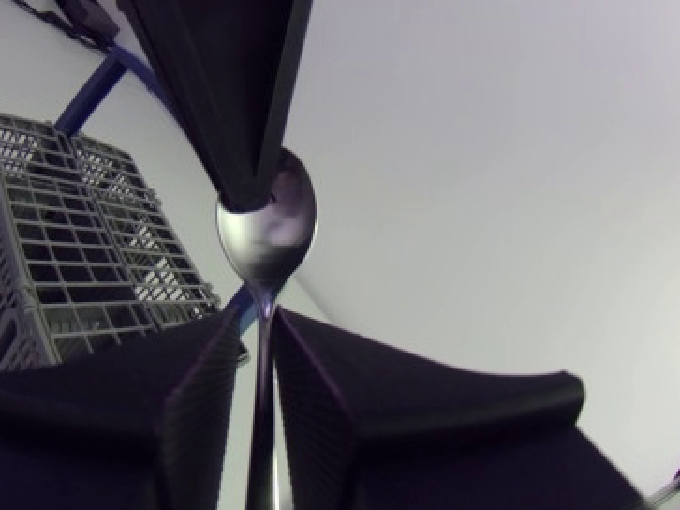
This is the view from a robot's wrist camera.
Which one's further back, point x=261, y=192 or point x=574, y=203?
Point x=574, y=203

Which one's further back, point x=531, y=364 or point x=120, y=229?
Point x=531, y=364

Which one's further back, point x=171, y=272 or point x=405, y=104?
Point x=405, y=104

